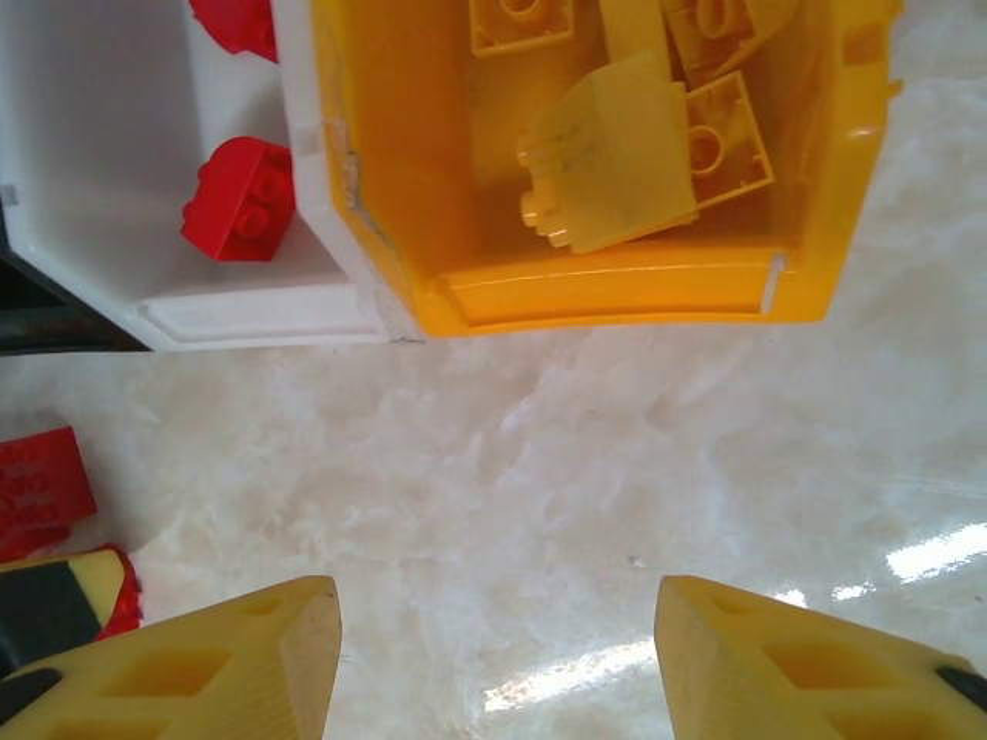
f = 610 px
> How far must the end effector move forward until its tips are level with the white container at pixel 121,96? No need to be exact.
Counting only the direction the gripper points, the white container at pixel 121,96 is ahead of the jaw tips by 7 inches.
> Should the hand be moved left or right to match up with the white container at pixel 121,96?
Aligning the TCP with the white container at pixel 121,96 requires a shift to the left.
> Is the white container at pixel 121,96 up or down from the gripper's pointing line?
To aim directly at the white container at pixel 121,96, the end effector must shift, in its own frame, up.
